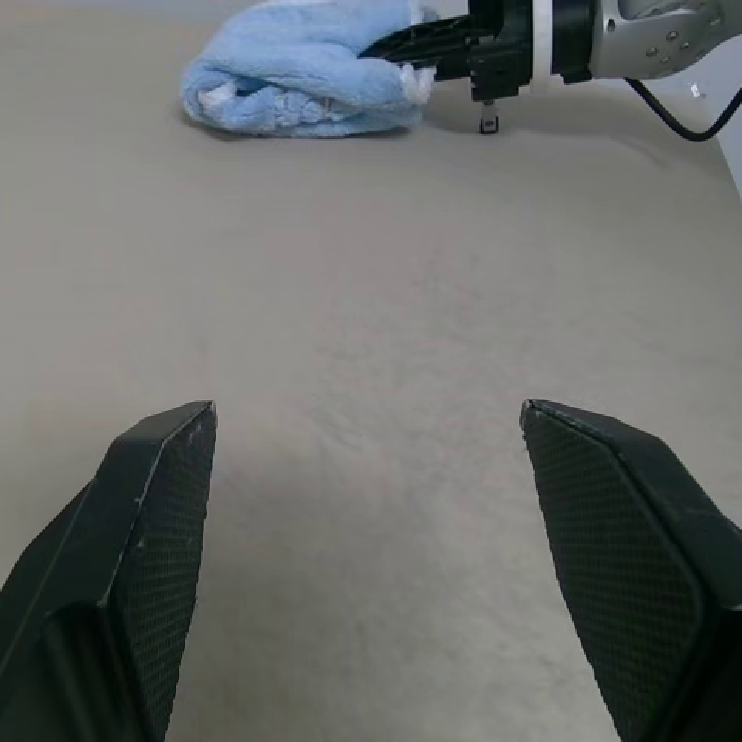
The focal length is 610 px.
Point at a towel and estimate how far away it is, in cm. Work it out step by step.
Pixel: (279, 73)
Endpoints: (187, 68), (413, 68)
Size in pixels = 413 - 187 = 226 px
Real size ≈ 12.4 cm
Distance = focal length · real size / size in pixels = 610 · 12.4 / 226 = 33.5 cm
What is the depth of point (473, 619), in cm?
15.7
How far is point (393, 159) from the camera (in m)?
0.337
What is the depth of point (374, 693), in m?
0.142
